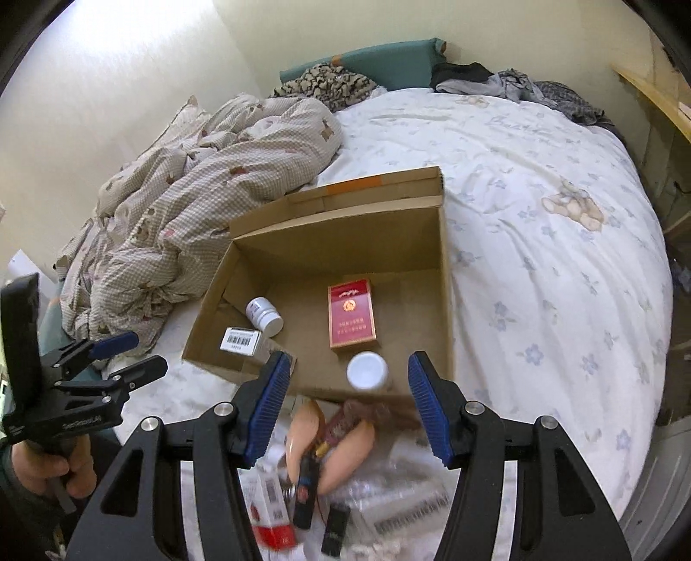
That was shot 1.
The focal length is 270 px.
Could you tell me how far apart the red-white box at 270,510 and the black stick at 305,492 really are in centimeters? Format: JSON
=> {"estimate_cm": 5}
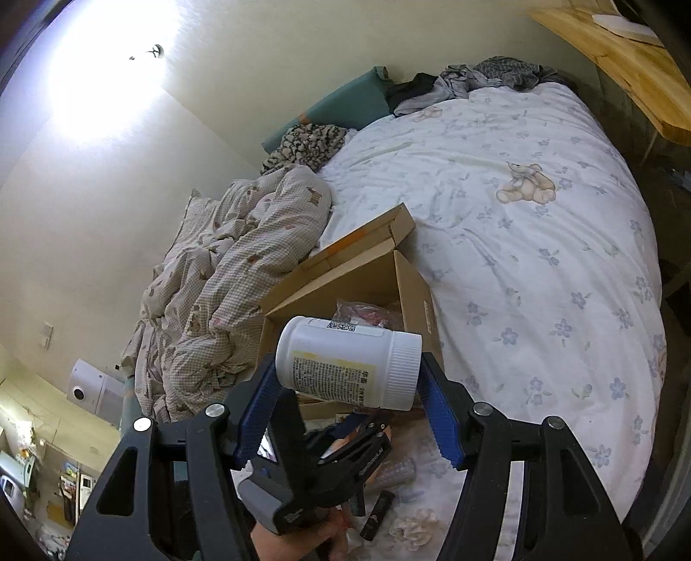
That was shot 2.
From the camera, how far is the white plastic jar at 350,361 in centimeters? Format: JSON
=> {"estimate_cm": 10}
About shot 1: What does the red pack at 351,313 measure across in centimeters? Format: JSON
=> {"estimate_cm": 5}
